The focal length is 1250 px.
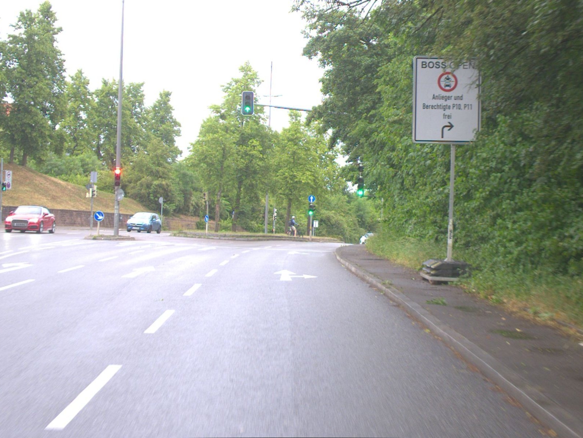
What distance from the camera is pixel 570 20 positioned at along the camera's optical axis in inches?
525

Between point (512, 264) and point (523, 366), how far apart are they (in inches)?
312

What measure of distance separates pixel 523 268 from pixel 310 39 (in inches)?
1048

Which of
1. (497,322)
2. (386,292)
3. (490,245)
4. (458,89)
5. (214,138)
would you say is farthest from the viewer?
(214,138)

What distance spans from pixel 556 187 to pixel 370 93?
27.0m

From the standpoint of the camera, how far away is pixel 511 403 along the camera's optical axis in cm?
942

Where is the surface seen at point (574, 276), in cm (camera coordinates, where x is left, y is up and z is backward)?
(-351, -71, -1552)

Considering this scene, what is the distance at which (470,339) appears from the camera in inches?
507

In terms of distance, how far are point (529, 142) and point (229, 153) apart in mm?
59264

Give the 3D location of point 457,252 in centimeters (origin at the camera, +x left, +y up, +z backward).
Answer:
(-326, -66, -2454)

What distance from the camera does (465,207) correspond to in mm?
24734

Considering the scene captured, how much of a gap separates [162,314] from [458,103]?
9.00 m

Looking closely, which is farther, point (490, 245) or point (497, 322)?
point (490, 245)

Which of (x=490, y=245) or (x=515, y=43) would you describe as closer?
(x=515, y=43)

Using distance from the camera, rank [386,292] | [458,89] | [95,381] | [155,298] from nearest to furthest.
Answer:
[95,381] → [155,298] → [386,292] → [458,89]

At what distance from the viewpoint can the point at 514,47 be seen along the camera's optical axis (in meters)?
14.7

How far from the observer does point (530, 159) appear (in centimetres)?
1952

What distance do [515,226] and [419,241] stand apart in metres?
12.5

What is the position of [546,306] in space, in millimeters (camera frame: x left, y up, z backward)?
(-3253, -1105, -15956)

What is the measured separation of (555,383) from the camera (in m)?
9.78

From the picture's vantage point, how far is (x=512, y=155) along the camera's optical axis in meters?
20.2

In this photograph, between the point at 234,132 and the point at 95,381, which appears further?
the point at 234,132

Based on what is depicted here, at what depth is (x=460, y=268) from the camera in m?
22.3
